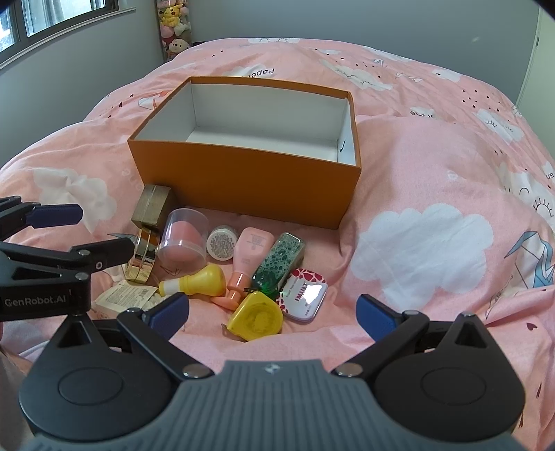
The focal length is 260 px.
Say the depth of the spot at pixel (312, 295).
about 29.0 cm
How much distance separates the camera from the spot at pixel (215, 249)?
about 33.0 cm
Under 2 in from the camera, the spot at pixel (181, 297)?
no
